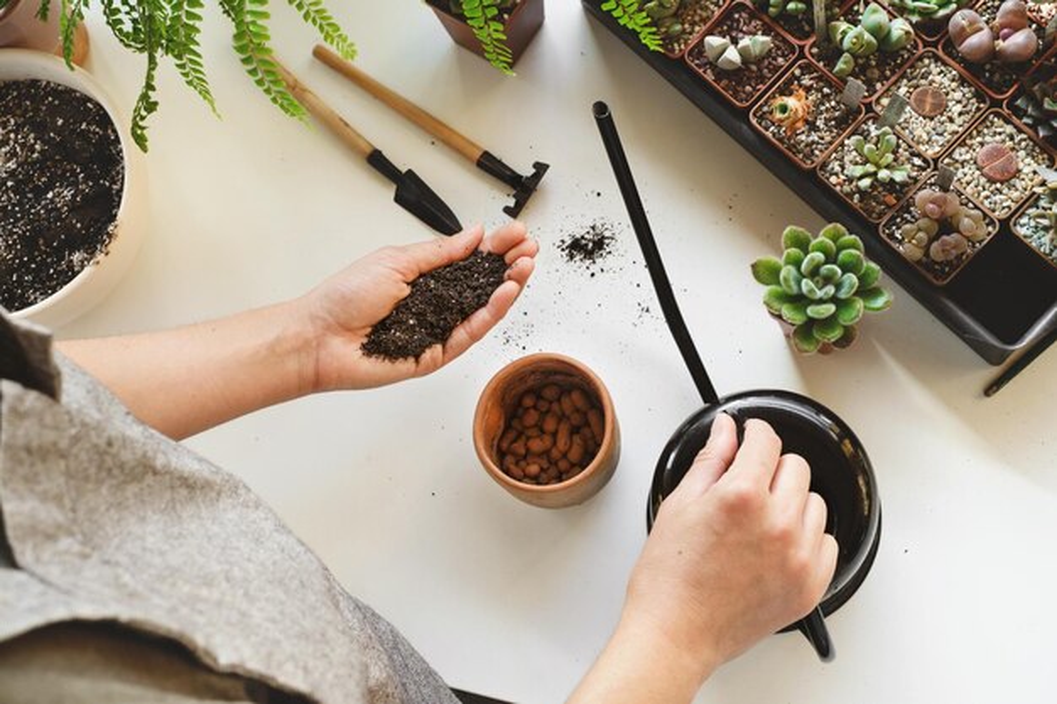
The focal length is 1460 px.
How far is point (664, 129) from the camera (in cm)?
96.5
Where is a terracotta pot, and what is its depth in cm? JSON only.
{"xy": [505, 407], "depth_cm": 90.8}
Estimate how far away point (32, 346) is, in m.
0.627
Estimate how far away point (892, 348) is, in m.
0.921
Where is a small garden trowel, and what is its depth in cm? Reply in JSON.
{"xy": [379, 162], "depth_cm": 97.4}
